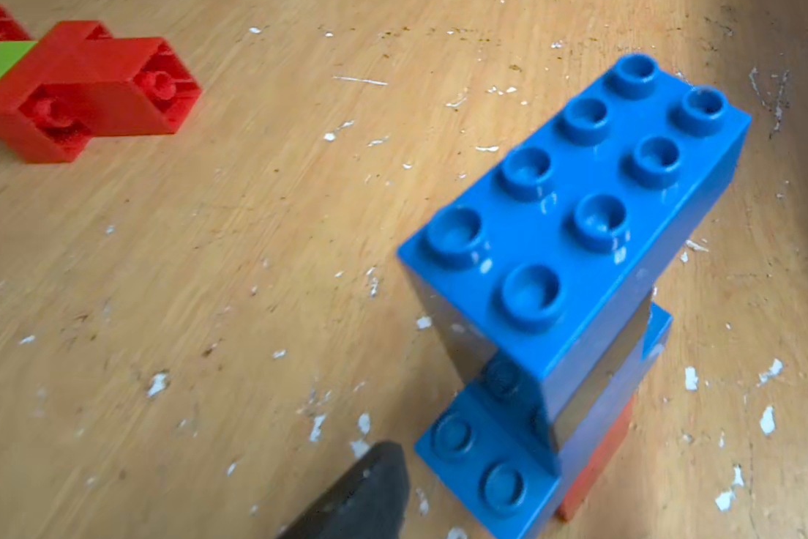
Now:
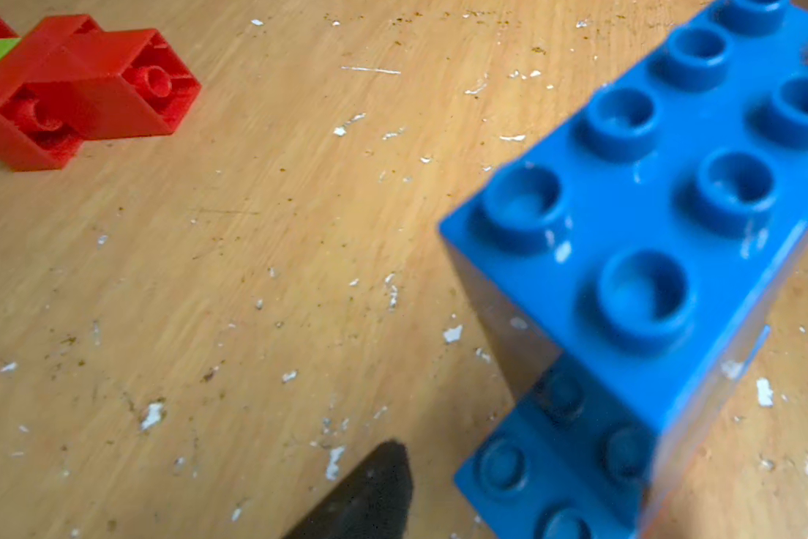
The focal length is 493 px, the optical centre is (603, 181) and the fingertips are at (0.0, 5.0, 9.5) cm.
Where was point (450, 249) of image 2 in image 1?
[405, 267]
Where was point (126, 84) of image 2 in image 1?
[135, 88]
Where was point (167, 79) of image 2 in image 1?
[172, 83]
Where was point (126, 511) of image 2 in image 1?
[135, 464]
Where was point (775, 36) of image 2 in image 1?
[649, 99]
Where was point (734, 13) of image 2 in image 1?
[619, 83]
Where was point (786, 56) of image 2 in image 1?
[655, 116]
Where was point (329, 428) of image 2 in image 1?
[314, 398]
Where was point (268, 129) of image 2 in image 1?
[264, 132]
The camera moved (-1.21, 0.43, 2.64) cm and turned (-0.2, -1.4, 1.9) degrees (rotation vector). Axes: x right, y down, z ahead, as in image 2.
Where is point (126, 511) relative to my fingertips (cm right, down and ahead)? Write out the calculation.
In image 1: (135, 464)
Lens distortion: small
Corrected for the turn = (135, 464) rotated by (0.2, 1.4, -1.9) degrees = (168, 470)
Shift in x = 168 - 126 = 42 px
Pixels from centre = 168 - 603 = -435 px
Depth = (focal length * move right - pixels from centre * move ahead) / shift = (493 * (-1.21) - (-435) * 2.64) / 42 = (-596.53 - (-1148.4)) / 42 = 551.87 / 42 = 13.1 cm
Right of the camera ≈ -12.8 cm
Down from the camera ≈ 8.2 cm
Offset = (right, down, depth) - fingertips = (-12.8, 8.2, 13.1) - (0.0, 5.0, 9.5) = (-12.8, 3.2, 3.6) cm
Is that point where the fingertips would close? no
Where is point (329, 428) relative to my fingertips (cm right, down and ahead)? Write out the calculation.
In image 1: (314, 398)
Lens distortion: small
Corrected for the turn = (314, 398) rotated by (0.2, 1.4, -1.9) degrees = (338, 402)
Shift in y = 402 - 428 = -26 px
Pixels from centre = 402 - 181 = 221 px
Depth = (focal length * move down - pixels from centre * move ahead) / shift = (493 * 0.43 - 221 * 2.64) / (-26) = (211.99 - 583.44) / (-26) = -371.45 / (-26) = 14.3 cm
Right of the camera ≈ -8.0 cm
Down from the camera ≈ 6.7 cm
Offset = (right, down, depth) - fingertips = (-8.0, 6.7, 14.3) - (0.0, 5.0, 9.5) = (-8.0, 1.7, 4.8) cm
Is that point where the fingertips would close? no
